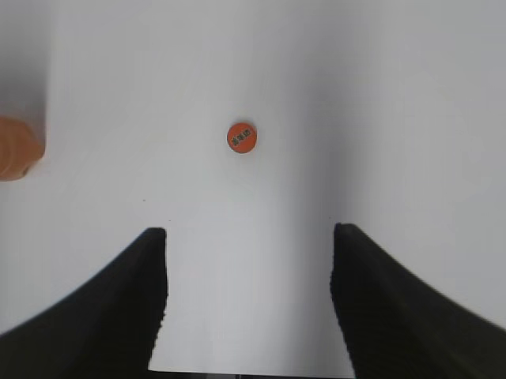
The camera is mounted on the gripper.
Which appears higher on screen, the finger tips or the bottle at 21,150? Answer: the bottle at 21,150
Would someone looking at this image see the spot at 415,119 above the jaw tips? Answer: yes
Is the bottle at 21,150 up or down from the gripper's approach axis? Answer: down
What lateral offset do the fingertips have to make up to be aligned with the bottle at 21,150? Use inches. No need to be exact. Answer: 8 inches left
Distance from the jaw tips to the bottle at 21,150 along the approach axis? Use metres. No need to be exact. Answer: 0.24 metres
